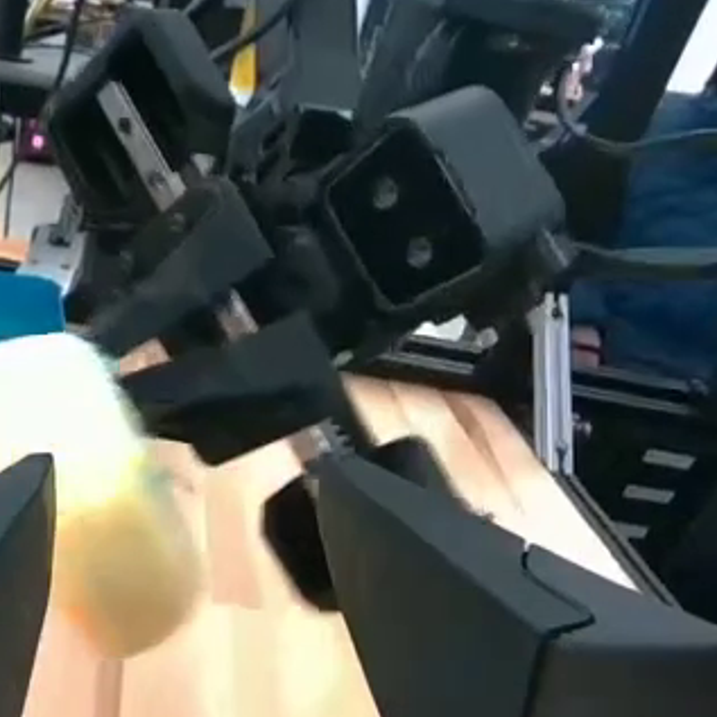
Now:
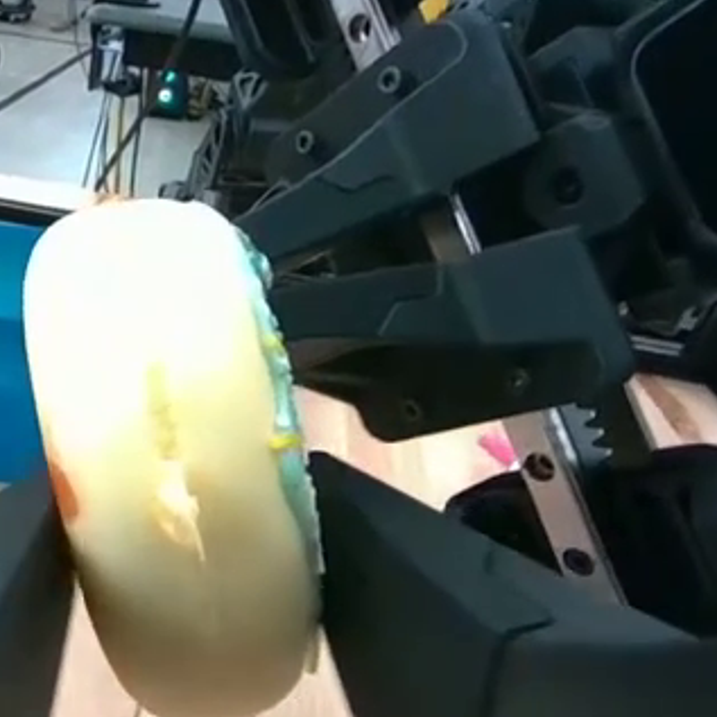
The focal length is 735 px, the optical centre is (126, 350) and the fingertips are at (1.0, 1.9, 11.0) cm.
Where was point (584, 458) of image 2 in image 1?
[340, 454]
